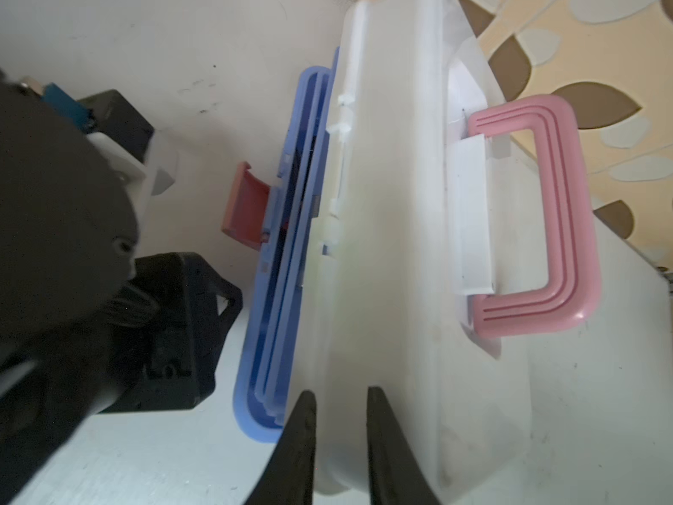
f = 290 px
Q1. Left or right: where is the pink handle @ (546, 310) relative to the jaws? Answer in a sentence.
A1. The pink handle @ (546, 310) is positioned to the gripper's right.

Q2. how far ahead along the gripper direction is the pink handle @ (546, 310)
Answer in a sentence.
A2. The approach depth from the fingertips to the pink handle @ (546, 310) is about 3.4 centimeters.

